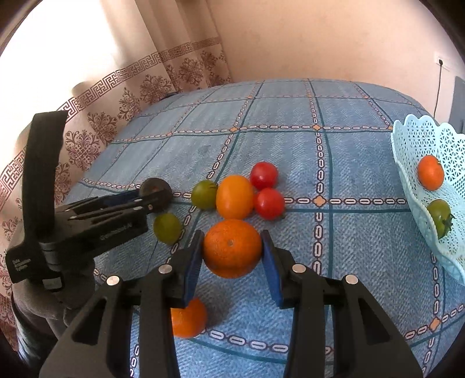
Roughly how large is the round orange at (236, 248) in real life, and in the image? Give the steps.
True span ≈ 3.5 cm
Opposite edges: (203, 248), (261, 248)
Apparent span = 261 - 203 = 58 px
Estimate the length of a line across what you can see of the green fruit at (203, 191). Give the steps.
True span ≈ 2.9 cm
Opposite edges: (202, 209), (205, 179)
Apparent span = sqrt((205 - 202)^2 + (209 - 179)^2) = 30 px
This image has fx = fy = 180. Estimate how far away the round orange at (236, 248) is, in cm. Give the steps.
Depth = focal length * true span / apparent span = 180 * 3.5 / 58 = 10.9 cm
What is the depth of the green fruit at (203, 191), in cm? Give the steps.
Depth = focal length * true span / apparent span = 180 * 2.9 / 30 = 17.4 cm
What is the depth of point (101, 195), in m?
0.248
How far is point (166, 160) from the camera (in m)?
0.254
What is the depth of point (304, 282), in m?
0.066
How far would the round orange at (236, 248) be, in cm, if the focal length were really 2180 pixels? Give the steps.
Depth = focal length * true span / apparent span = 2180 * 3.5 / 58 = 131.6 cm
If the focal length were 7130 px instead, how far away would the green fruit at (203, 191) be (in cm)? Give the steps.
Depth = focal length * true span / apparent span = 7130 * 2.9 / 30 = 689.2 cm
